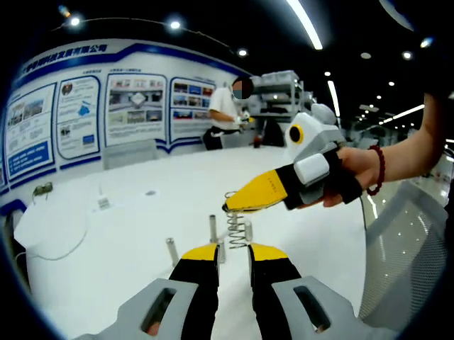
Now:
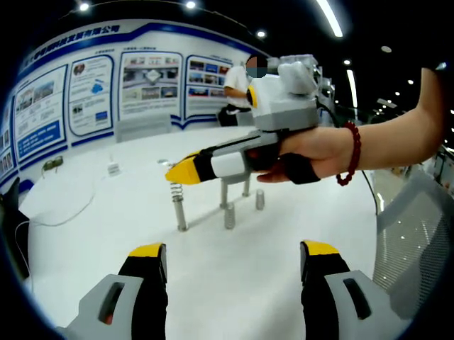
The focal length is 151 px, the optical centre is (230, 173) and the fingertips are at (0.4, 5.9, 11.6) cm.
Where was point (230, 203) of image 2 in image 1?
[219, 237]
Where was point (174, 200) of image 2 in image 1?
[167, 241]
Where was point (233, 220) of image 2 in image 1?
[224, 254]
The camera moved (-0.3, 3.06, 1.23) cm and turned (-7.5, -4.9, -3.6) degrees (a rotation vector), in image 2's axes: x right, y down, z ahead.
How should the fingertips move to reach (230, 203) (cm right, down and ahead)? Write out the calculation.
In image 1: (219, 237)
Lens distortion: too large to triangulate
Depth by eye ≈ 26.4 cm
Right of the camera = (x - centre x) × depth / focal length = (230 - 230) × 26.4 / 151 = 0.0 cm
Down from the camera = (y - centre y) × depth / focal length = (203 - 173) × 26.4 / 151 = 5.2 cm
Offset = (right, down, depth) - fingertips = (0.0, 5.2, 26.4) - (0.4, 5.9, 11.6) = (-0.4, -0.7, 14.8) cm
Between the fingers? no
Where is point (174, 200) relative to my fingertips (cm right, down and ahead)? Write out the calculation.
In image 1: (167, 241)
Lens distortion: too large to triangulate
Depth by eye ≈ 18.5 cm
Right of the camera ≈ -7.2 cm
Down from the camera ≈ 3.5 cm
Offset = (right, down, depth) - fingertips = (-7.2, 3.5, 18.5) - (0.4, 5.9, 11.6) = (-7.6, -2.4, 6.9) cm
Between the fingers? no
